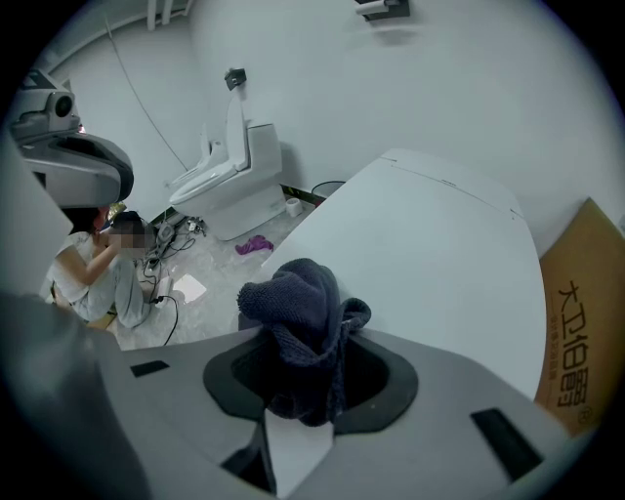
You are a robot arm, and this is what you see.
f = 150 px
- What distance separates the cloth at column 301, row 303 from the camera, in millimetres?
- 82 millimetres
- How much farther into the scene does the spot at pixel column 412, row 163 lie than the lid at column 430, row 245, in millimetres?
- 143 millimetres
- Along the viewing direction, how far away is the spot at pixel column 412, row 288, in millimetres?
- 125 millimetres
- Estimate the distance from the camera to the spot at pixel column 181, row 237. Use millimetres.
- 1068 millimetres
